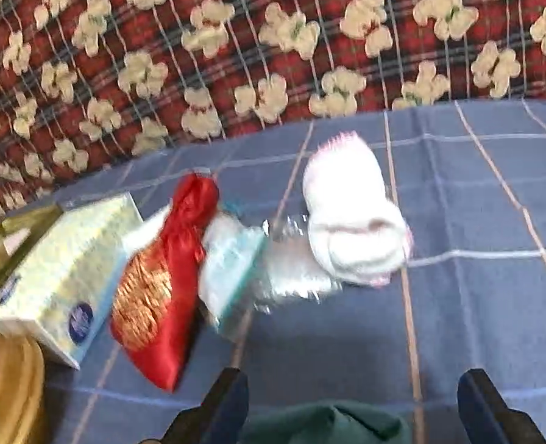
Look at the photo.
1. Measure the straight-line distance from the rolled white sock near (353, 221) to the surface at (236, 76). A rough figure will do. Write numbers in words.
Fourteen inches.
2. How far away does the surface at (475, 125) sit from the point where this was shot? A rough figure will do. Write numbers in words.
Fourteen inches.
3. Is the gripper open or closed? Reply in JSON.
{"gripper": "open"}
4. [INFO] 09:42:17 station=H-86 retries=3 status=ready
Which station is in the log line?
H-86
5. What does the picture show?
A red pouch with a gold design, a rolled white cloth item, clear plastic and a patterned box sit on a blue checked cloth, with dark gripper fingertips at the bottom edge.
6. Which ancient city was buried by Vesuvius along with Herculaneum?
Pompeii
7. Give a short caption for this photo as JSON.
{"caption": "Assorted small items on a blue checked cloth"}
